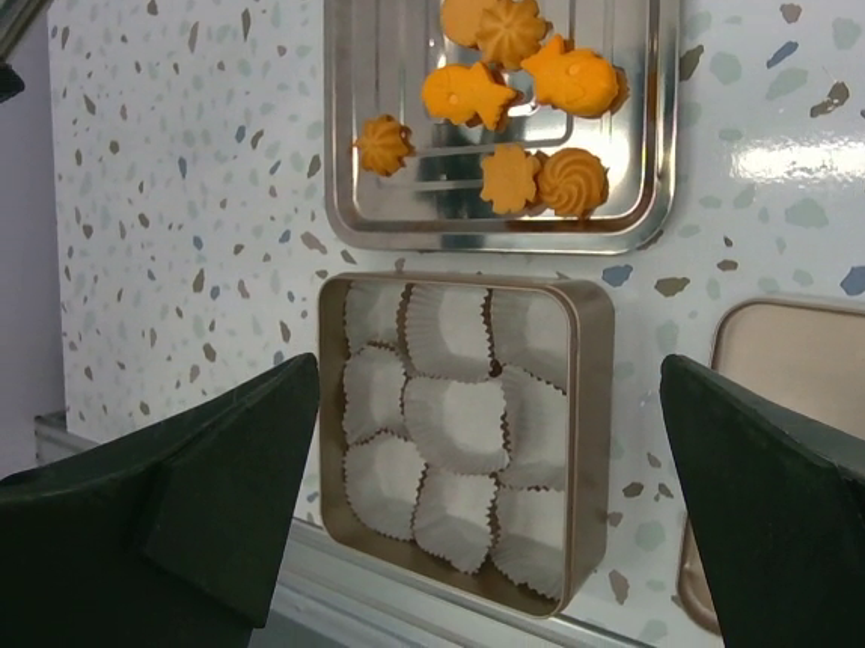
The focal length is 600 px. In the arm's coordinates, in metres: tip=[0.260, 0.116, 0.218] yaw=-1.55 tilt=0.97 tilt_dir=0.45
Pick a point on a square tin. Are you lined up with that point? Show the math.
Square tin: pixel (591, 422)
Going straight down, the gripper lands at: (690, 319)
Gap right in the picture ~ -0.046 m
Gap up in the picture ~ -0.056 m
Picture right, in the arm's axes = (cos(yaw), sin(yaw)) = (cos(-1.55), sin(-1.55)) = (0.021, -1.000)
Picture up, in the arm's axes = (-sin(yaw), cos(yaw)) = (1.000, 0.021)
Move = gap right * picture right + gap up * picture up = -0.046 * (0.021, -1.000) + (-0.056) * (1.000, 0.021) = (-0.057, 0.045) m
New position = tip + move = (0.260, 0.116) + (-0.057, 0.045) = (0.203, 0.161) m
Distance to move = sqrt((-0.057)**2 + 0.045**2) = 0.073 m
Lined up (within 0.02 m)? 0.073 >= 0.02, so no
